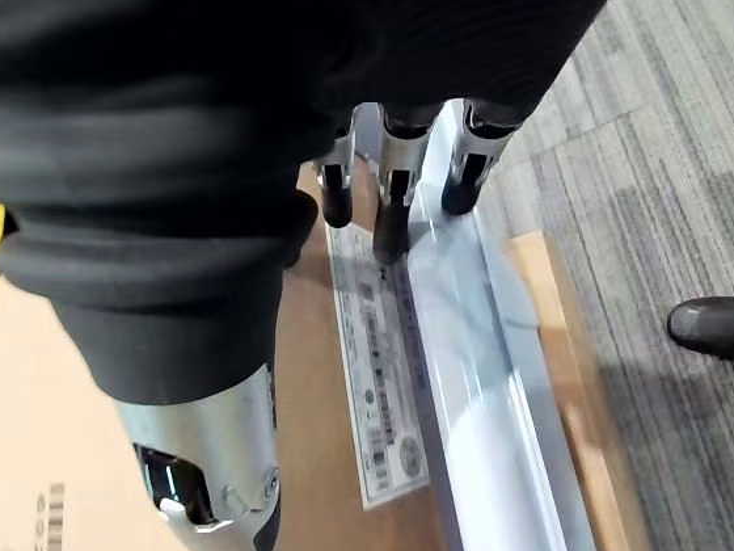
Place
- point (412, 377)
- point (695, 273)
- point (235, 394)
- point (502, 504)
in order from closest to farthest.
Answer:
point (235, 394), point (502, 504), point (412, 377), point (695, 273)

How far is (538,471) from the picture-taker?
0.426 ft

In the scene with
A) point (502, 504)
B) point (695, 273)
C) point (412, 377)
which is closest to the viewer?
point (502, 504)

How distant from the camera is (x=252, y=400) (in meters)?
0.062

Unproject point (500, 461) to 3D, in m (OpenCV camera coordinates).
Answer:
(0.043, 0.060, 0.125)

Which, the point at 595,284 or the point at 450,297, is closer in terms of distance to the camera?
the point at 450,297

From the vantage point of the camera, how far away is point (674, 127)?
0.536 m

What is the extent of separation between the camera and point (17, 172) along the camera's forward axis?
4.3 cm

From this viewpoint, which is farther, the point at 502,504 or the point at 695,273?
the point at 695,273

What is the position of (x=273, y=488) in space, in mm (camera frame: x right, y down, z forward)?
(-18, 40, 71)

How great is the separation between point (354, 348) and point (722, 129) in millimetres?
611

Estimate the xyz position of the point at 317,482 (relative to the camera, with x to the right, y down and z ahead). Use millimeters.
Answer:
(-14, 58, 108)

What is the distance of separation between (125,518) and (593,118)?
0.688 meters

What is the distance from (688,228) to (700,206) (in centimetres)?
3.0

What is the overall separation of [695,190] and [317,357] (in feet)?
1.908

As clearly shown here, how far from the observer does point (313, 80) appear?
51 mm

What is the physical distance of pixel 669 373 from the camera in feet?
1.551

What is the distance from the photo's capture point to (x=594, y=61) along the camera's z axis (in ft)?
2.015

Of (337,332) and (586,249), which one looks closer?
(337,332)

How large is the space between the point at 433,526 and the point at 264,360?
0.372ft

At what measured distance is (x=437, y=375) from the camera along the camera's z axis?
5.45 inches

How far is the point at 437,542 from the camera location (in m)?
0.136

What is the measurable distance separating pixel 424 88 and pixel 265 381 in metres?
0.053
